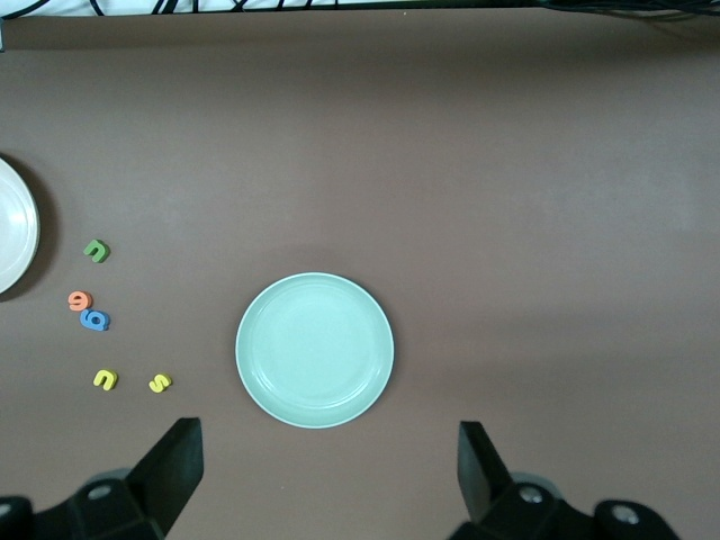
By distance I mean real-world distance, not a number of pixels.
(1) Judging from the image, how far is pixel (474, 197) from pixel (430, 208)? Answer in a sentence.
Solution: In the real scene, pixel (474, 197) and pixel (430, 208) are separated by 0.059 m, point to point.
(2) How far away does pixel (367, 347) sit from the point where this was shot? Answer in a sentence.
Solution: The z-distance from the camera to pixel (367, 347) is 0.564 m.
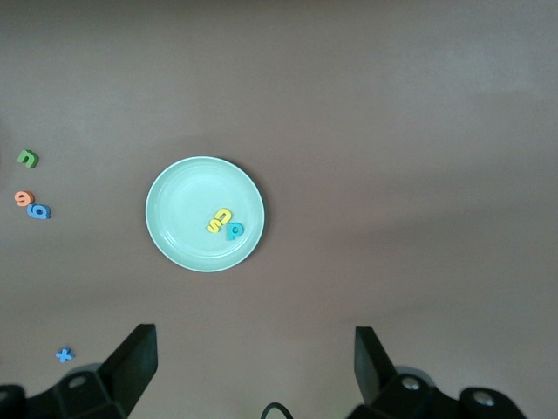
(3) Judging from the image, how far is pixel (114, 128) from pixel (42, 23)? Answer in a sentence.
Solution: In the real scene, pixel (114, 128) and pixel (42, 23) are separated by 0.185 m, point to point.
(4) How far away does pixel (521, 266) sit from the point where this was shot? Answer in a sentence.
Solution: The z-distance from the camera to pixel (521, 266) is 0.624 m.
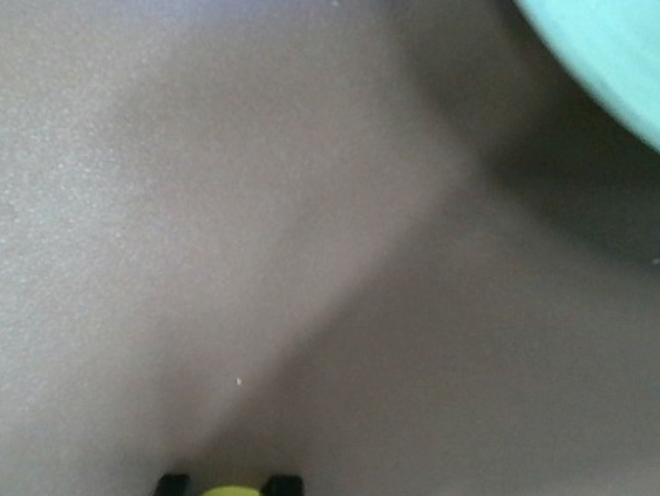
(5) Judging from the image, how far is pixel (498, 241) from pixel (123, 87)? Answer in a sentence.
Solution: In the real scene, pixel (498, 241) and pixel (123, 87) are separated by 0.088 m, point to point.
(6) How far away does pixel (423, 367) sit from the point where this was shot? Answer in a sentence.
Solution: The z-distance from the camera to pixel (423, 367) is 0.151 m.
